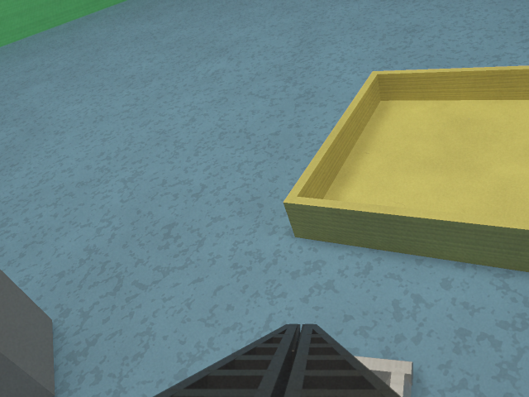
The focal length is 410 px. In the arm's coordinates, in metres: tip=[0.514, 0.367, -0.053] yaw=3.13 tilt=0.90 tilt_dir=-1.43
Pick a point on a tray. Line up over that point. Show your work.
Tray: pixel (505, 169)
Going straight down, the gripper lands at: (304, 341)
Gap right in the picture: about 0.102 m
Gap up in the picture: about 0.084 m
Picture right, in the arm's axes = (cos(yaw), sin(yaw)) = (cos(3.13), sin(3.13)) = (-1.000, 0.012)
Picture up, in the arm's axes = (-sin(yaw), cos(yaw)) = (-0.012, -1.000)
Move = gap right * picture right + gap up * picture up = 0.102 * (-1.000, 0.012) + 0.084 * (-0.012, -1.000) = (-0.103, -0.083) m
Target = tip + move = (0.514, 0.367) + (-0.103, -0.083) = (0.411, 0.284) m
Length of the move = sqrt((-0.103)^2 + (-0.083)^2) = 0.132 m
Already lined up (within 0.02 m)? 0.132 >= 0.02, so no
